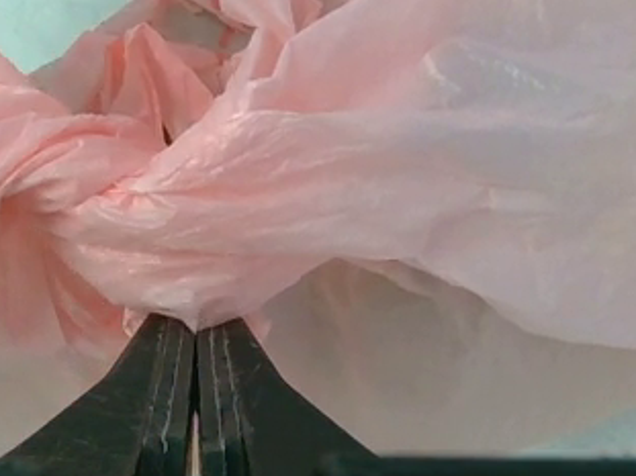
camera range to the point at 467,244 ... 14.4 cm
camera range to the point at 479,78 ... 13.7 cm
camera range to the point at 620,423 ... 29.7 cm
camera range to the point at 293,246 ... 12.9 cm
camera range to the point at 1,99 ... 13.6 cm
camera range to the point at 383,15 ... 13.4 cm
